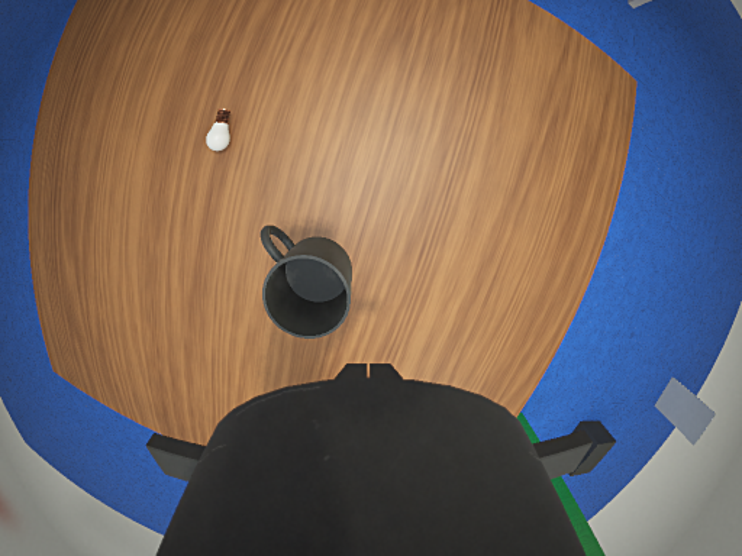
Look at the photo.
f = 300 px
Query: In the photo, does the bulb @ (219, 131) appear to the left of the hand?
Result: yes
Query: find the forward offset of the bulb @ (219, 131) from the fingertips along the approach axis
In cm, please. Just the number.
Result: 22.9
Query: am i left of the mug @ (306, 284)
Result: no
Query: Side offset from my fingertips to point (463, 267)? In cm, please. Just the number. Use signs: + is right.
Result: 12.1
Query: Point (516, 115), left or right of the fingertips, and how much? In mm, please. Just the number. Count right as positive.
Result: 188
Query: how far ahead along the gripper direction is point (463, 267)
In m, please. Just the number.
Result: 0.261
